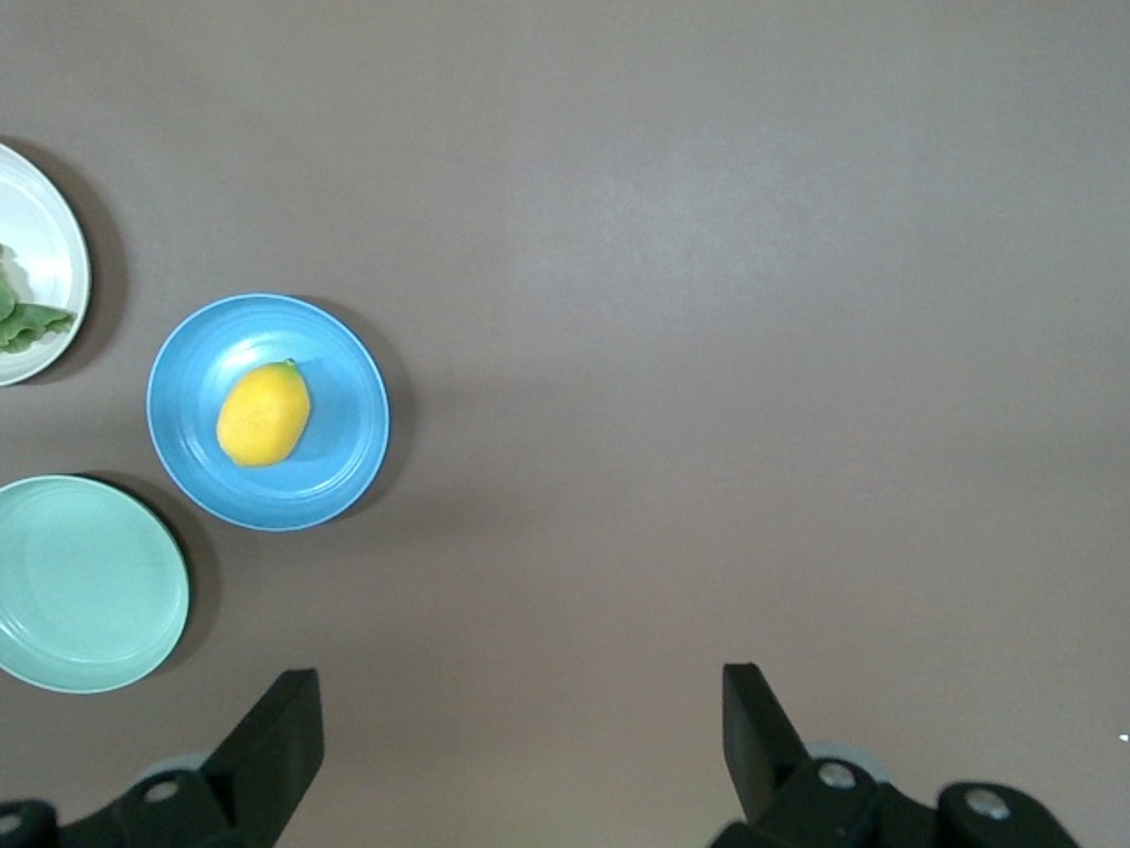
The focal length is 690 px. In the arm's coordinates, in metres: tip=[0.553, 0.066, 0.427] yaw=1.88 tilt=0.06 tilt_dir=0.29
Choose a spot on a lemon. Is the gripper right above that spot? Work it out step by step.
Lemon: at (265, 414)
Going straight down, the gripper lands at: (552, 409)
Gap right in the image ≈ -0.220 m
Gap up in the image ≈ 0.009 m
Image right, in the arm's axes = (cos(yaw), sin(yaw)) = (cos(1.88), sin(1.88)) = (-0.304, 0.953)
Image up, in the arm's axes = (-sin(yaw), cos(yaw)) = (-0.953, -0.304)
Move = gap right × image right + gap up × image up = -0.220 × (-0.304, 0.953) + 0.009 × (-0.953, -0.304) = (0.058, -0.212) m
Goal = tip + move = (0.553, 0.066) + (0.058, -0.212) = (0.611, -0.146) m
Distance to move = √(0.058² + (-0.212)²) = 0.220 m
Lined up (within 0.02 m)? 0.220 ≥ 0.02, so no
